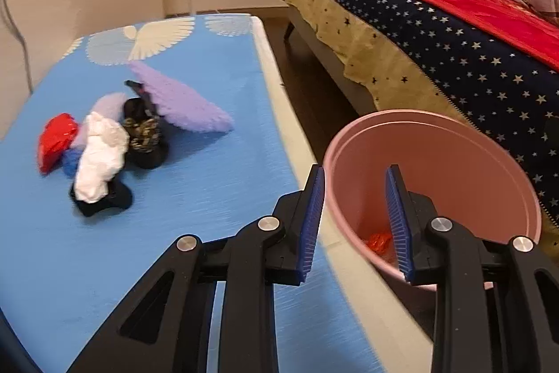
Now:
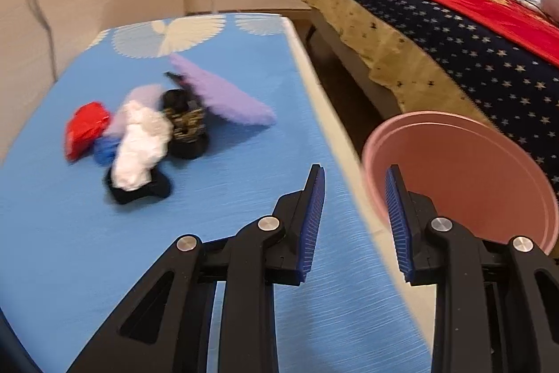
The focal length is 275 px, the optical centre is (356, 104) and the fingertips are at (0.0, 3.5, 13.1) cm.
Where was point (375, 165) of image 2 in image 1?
[337, 168]
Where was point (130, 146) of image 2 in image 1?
[90, 158]
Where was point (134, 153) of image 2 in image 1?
[93, 165]
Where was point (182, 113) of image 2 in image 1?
[140, 122]
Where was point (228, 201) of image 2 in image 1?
[186, 211]
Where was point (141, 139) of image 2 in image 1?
[101, 151]
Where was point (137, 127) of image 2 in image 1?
[97, 139]
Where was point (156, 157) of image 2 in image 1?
[115, 168]
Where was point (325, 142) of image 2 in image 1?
[283, 148]
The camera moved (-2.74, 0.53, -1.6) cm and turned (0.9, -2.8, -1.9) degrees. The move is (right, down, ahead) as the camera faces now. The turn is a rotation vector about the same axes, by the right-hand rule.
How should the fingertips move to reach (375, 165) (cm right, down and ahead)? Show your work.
Match in image 1: (337, 168)
Lens distortion: small
Without the rotation = (337, 168) rotated by (-0.9, 2.8, 1.9) degrees = (348, 172)
Parallax in x = 348 - 375 = -27 px
Pixels from centre = 348 - 356 = -8 px
Depth = (focal length * move right - pixels from centre * move ahead) / parallax = (275 * (-2.74) - (-8) * (-1.6)) / (-27) = (-753.5 - 12.8) / (-27) = -766.3 / (-27) = 28.4 cm
Right of the camera = (x - centre x) * depth / focal length = (375 - 356) * 28.4 / 275 = 2.0 cm
Down from the camera = (y - centre y) * depth / focal length = (165 - 104) * 28.4 / 275 = 6.3 cm
From the fingertips = (right, down, depth) - fingertips = (2.0, 6.3, 28.4) - (0.0, 3.5, 13.1) = (2.0, 2.8, 15.3) cm
Between the fingers? no
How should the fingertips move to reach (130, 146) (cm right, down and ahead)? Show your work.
Match in image 1: (90, 158)
Lens distortion: too large to triangulate
Depth: about 16.9 cm
Right of the camera: about -18.7 cm
Down from the camera: about 3.5 cm
From the fingertips = (right, down, depth) - fingertips = (-18.7, 3.5, 16.9) - (0.0, 3.5, 13.1) = (-18.7, 0.0, 3.8) cm
Between the fingers? no
